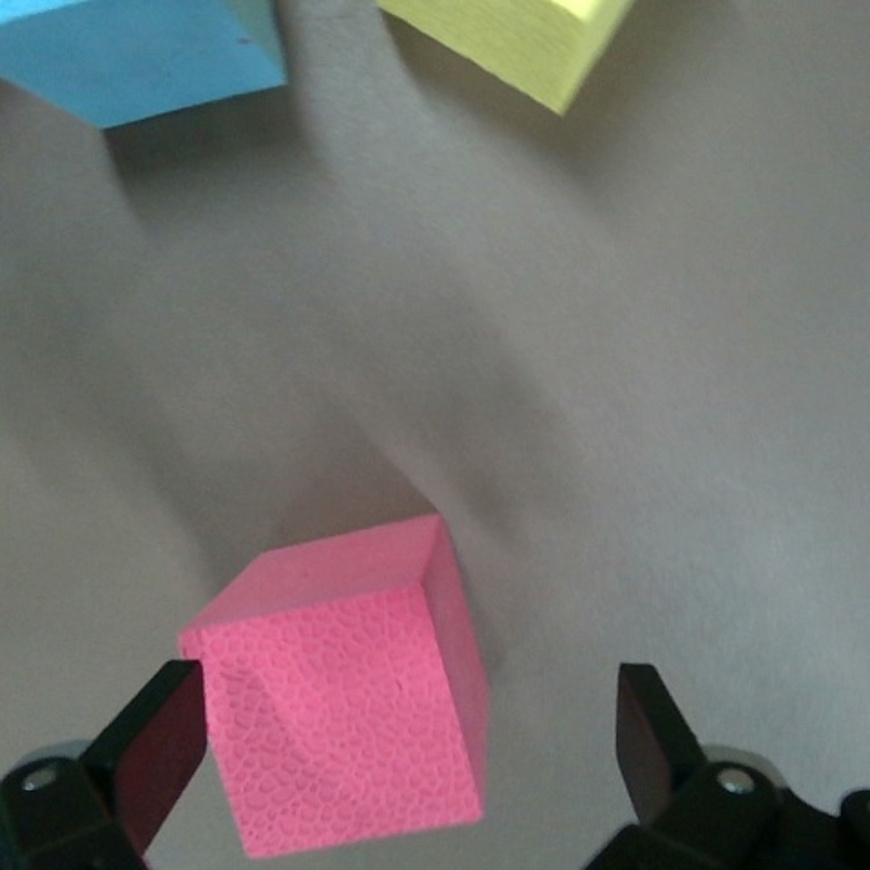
**To bring the light blue block at (116, 62) toward the pink-red block at (338, 647), should the gripper drag it rightward in the image?**
yes

**If you're looking at the pink-red block at (338, 647) in the image and want to look at the light blue block at (116, 62) next, which way do you shift your gaze, left or right?**
left

**Trimming the picture strip by strip from its bottom, does the light blue block at (116, 62) survive longer than the pink-red block at (338, 647)?**
yes

